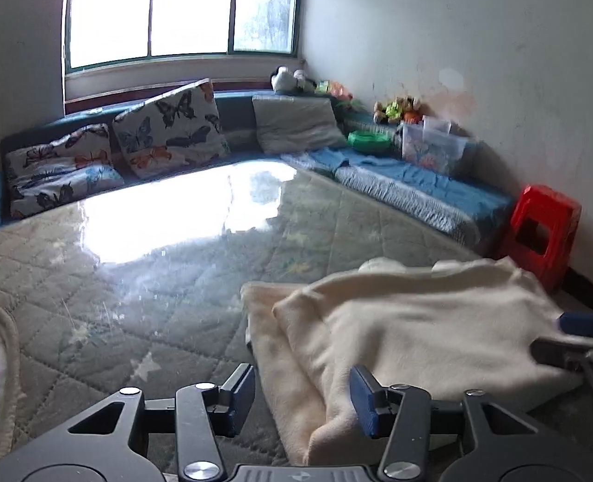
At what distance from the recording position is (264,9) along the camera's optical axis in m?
2.579

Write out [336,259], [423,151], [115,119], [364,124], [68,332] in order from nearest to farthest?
1. [68,332]
2. [336,259]
3. [115,119]
4. [423,151]
5. [364,124]

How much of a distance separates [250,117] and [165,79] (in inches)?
34.69

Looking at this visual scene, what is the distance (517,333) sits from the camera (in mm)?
207

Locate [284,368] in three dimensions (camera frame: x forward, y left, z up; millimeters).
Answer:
(200, 8, -78)

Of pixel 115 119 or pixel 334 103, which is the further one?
pixel 334 103

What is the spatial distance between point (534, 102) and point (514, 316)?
6.019 feet

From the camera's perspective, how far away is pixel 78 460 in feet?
0.171

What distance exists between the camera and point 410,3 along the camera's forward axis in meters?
1.841

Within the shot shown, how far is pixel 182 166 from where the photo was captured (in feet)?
5.737

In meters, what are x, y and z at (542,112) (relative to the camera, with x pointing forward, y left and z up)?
(1.400, -1.294, 0.747)

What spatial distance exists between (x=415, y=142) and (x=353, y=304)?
187.3 cm

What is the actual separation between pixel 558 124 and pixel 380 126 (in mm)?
1150

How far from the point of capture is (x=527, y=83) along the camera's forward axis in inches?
55.95

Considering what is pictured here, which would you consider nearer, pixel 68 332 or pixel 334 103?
pixel 68 332

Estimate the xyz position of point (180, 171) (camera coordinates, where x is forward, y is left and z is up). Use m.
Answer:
(1.698, 0.601, 0.374)

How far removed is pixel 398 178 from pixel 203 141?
1.072 meters

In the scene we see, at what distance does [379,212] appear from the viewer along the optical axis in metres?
0.453

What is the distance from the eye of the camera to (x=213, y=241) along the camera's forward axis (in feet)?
1.172

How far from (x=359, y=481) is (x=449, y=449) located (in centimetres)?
12.7

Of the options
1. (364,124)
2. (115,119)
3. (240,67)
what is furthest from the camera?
(240,67)

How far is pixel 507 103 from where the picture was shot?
1563mm

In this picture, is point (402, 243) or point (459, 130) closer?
point (402, 243)
